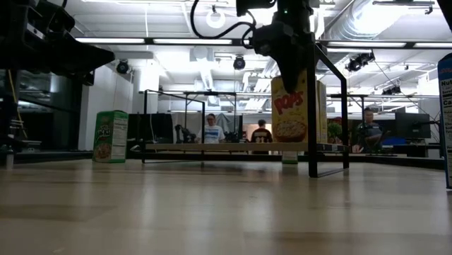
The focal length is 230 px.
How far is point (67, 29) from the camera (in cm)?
41.4
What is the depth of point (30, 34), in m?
0.318
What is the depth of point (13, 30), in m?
0.295
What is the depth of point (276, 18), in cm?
41.9
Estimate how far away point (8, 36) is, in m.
0.294
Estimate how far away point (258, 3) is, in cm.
41.1
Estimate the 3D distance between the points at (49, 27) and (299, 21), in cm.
41.3
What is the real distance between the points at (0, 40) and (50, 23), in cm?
7.6
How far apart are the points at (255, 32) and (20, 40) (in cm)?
32.0
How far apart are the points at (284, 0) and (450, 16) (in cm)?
29.0
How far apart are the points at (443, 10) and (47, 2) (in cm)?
67.6
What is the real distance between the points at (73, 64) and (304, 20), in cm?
38.7
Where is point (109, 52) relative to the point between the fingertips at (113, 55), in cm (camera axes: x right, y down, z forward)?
-0.4, -0.4, -0.5
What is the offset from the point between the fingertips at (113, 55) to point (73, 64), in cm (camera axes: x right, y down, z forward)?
-5.3, 2.2, -2.2
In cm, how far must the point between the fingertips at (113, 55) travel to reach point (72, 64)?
6.3
